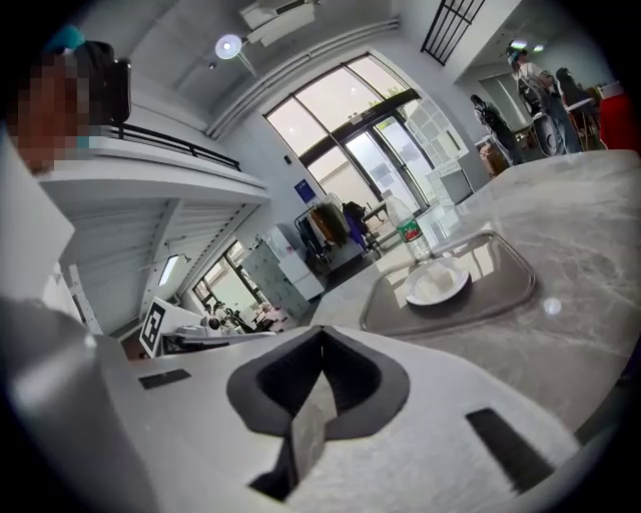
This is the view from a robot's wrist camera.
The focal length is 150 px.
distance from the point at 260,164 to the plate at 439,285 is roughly 3.9 m
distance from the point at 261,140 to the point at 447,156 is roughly 4.0 m
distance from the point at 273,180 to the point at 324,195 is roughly 1.2 m
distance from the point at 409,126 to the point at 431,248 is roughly 3.5 m
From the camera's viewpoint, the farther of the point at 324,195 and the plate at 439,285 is the point at 324,195.
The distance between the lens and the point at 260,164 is 3.1 m.
